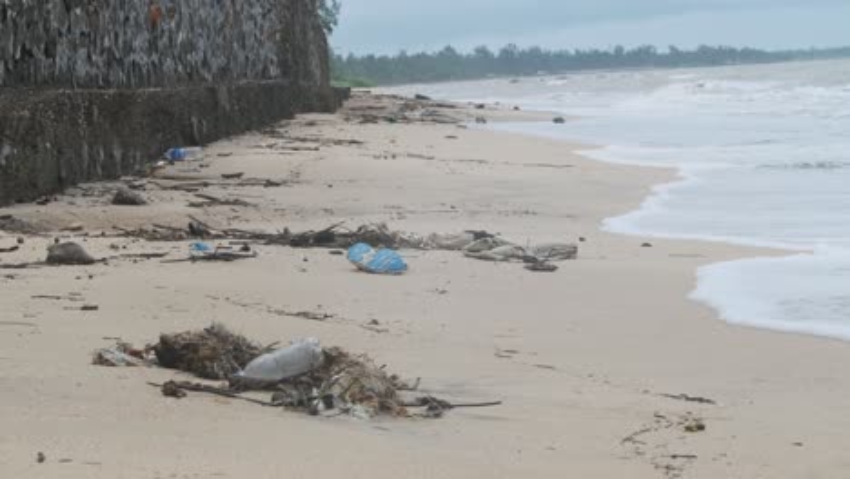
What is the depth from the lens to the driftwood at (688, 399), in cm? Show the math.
Edge pixels: (661, 393), (716, 402)
Actual size across the line of sight: about 16.3 cm
Apparent size = sqrt((716 - 661)^2 + (402 - 393)^2) = 56 px
Focal length: about 2430 px
Depth = focal length * actual size / apparent size = 2430 * 16.3 / 56 = 707.3 cm
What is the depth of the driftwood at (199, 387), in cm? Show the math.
Edge pixels: (148, 382), (276, 406)
Actual size across the line of sight: about 32.9 cm
Apparent size = sqrt((276 - 148)^2 + (406 - 382)^2) = 130 px
Depth = focal length * actual size / apparent size = 2430 * 32.9 / 130 = 615.0 cm
